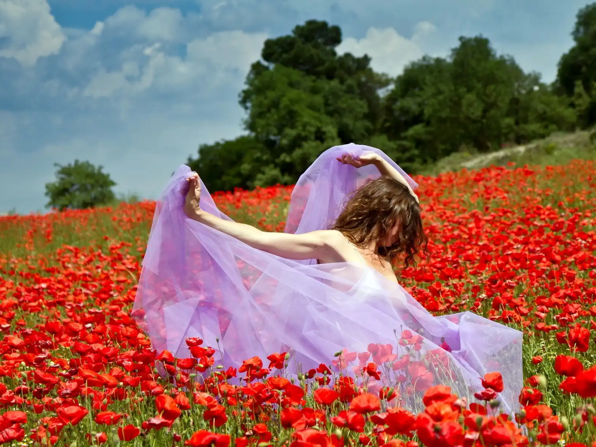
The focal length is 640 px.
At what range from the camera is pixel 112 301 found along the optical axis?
513 cm

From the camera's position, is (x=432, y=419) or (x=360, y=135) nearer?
(x=432, y=419)

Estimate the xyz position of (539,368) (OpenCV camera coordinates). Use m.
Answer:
(1.32, 0.79, 3.46)

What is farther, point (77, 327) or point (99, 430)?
point (77, 327)

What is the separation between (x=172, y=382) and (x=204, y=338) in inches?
17.1

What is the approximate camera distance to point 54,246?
11.2 metres

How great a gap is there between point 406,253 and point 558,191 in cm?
660

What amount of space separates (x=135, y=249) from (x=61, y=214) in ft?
24.1

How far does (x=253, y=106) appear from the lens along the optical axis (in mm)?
38256

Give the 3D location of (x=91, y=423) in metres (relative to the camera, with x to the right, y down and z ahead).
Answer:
(-0.82, 0.79, 2.57)

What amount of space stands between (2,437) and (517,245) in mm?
4917

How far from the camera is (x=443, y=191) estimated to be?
11.5 meters

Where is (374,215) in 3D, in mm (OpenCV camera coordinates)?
(471, -50, 3952)

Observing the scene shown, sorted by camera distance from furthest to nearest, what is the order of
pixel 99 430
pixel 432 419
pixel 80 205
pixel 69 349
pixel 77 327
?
pixel 80 205
pixel 69 349
pixel 77 327
pixel 99 430
pixel 432 419

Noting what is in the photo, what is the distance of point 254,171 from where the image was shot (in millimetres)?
37627

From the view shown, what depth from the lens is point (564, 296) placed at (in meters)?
3.77

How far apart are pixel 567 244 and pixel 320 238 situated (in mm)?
2879

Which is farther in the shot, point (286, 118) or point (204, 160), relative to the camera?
point (204, 160)

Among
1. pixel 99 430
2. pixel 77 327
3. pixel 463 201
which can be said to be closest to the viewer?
pixel 99 430

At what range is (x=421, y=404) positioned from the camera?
2.95 meters

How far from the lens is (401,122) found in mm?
43178

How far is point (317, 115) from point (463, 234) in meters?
30.2

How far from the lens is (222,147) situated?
4380 cm
